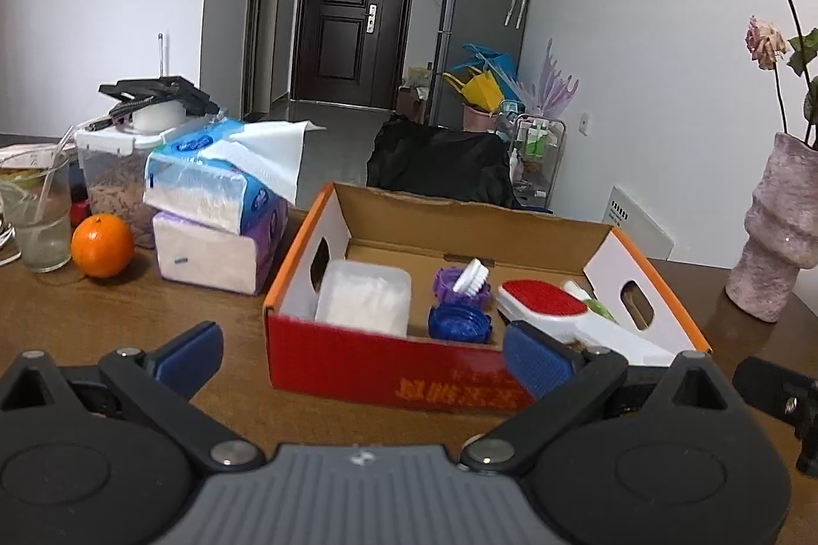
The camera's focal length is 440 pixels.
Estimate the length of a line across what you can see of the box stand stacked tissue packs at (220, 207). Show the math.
Physical size: about 15.6 cm
Opposite edges: (206, 286), (236, 121)
Size in the image = sqrt((236 - 206)^2 + (286 - 121)^2) = 168 px
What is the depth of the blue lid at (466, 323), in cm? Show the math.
Physical size: about 5.3 cm
Opposite edges: (428, 319), (491, 326)
Size in the image = sqrt((491 - 428)^2 + (326 - 319)^2) = 63 px
Distance from the camera = focal length * physical size / size in the image = 440 * 5.3 / 63 = 37.0 cm
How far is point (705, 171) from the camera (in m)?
0.877
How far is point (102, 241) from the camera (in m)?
0.350
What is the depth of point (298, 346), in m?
0.264
